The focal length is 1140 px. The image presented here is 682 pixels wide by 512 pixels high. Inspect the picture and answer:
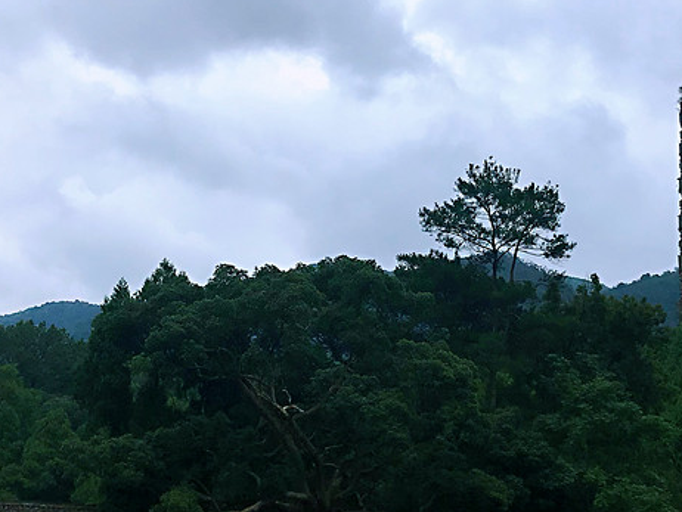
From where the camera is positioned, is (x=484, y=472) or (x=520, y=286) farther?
(x=520, y=286)

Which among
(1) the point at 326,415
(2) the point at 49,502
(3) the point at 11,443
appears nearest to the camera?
(1) the point at 326,415

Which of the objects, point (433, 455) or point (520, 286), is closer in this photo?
point (433, 455)

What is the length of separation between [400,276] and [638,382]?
1024 centimetres

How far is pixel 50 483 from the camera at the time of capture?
156 ft

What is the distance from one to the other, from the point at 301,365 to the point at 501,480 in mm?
7374

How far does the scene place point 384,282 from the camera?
39.8 metres

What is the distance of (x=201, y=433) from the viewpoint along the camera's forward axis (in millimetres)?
37486

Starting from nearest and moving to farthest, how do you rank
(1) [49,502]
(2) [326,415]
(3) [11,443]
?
(2) [326,415] → (1) [49,502] → (3) [11,443]

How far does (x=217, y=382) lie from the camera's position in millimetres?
39136

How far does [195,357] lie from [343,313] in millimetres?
5198

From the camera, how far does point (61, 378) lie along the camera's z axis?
79.4 metres

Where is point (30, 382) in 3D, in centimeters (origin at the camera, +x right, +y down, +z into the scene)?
(-2169, 881, 8065)

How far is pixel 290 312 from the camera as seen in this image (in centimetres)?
3703

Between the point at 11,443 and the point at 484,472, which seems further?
the point at 11,443

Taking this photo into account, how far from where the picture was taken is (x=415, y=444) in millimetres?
36819

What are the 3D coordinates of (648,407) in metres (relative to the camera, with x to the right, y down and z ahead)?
(12.16, 5.98, 45.02)

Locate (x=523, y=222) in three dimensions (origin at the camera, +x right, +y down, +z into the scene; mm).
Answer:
(8209, -1535, 50872)

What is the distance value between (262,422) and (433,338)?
763cm

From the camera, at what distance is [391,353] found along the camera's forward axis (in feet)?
125

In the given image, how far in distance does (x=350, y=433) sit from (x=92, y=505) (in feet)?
36.3

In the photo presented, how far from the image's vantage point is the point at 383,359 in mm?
37917

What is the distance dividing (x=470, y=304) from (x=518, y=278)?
5.63 m
